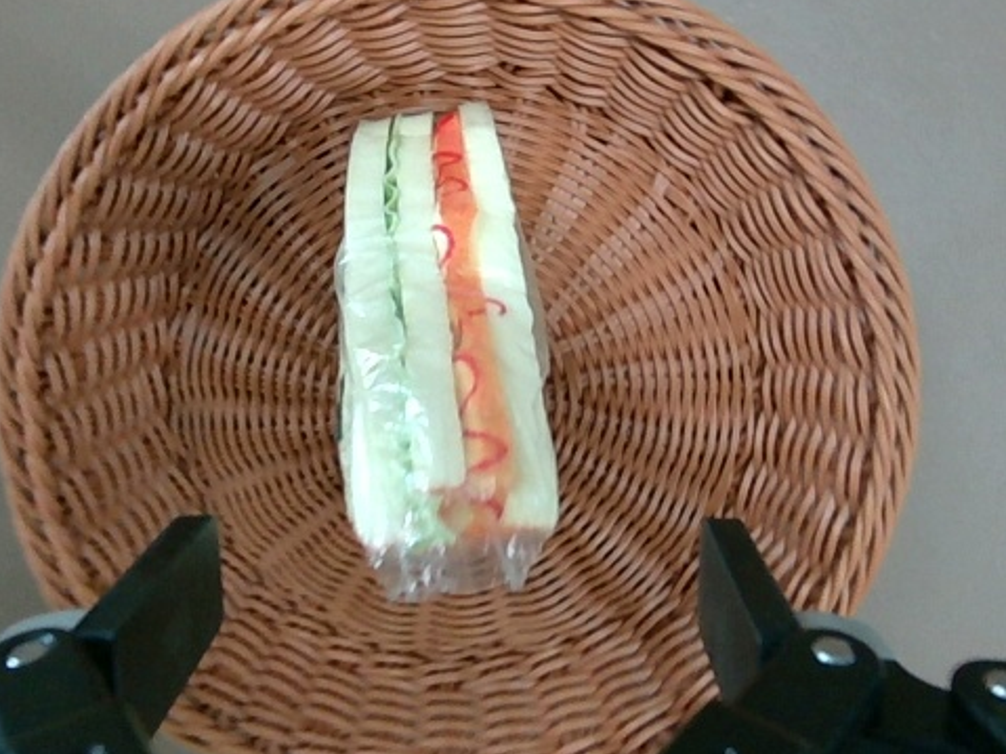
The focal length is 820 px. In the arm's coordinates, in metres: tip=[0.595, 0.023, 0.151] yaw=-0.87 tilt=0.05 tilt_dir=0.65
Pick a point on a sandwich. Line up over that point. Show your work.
Sandwich: at (437, 351)
Going straight down, the gripper lands at: (472, 490)
Offset right in the picture ~ -0.009 m
Offset up in the picture ~ 0.026 m
Picture right, in the arm's axes = (cos(yaw), sin(yaw)) = (cos(-0.87), sin(-0.87)) = (0.645, -0.764)
Picture up, in the arm's axes = (-sin(yaw), cos(yaw)) = (0.764, 0.645)
Move = offset right * picture right + offset up * picture up = -0.009 * (0.645, -0.764) + 0.026 * (0.764, 0.645) = (0.014, 0.024) m
New position = tip + move = (0.595, 0.023) + (0.014, 0.024) = (0.609, 0.047) m
Length of the move = sqrt(0.014**2 + 0.024**2) = 0.028 m
Already lined up (within 0.02 m)? 0.028 >= 0.02, so no
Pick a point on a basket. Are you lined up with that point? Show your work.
Basket: at (750, 366)
Going straight down, the gripper lands at: (472, 490)
Offset right in the picture ~ 0.096 m
Offset up in the picture ~ -0.001 m
Picture right, in the arm's axes = (cos(yaw), sin(yaw)) = (cos(-0.87), sin(-0.87)) = (0.645, -0.764)
Picture up, in the arm's axes = (-sin(yaw), cos(yaw)) = (0.764, 0.645)
Move = offset right * picture right + offset up * picture up = 0.096 * (0.645, -0.764) + (-0.001) * (0.764, 0.645) = (0.061, -0.074) m
New position = tip + move = (0.595, 0.023) + (0.061, -0.074) = (0.656, -0.051) m
Length of the move = sqrt(0.061**2 + (-0.074)**2) = 0.096 m
Lined up (within 0.02 m)? 0.096 >= 0.02, so no
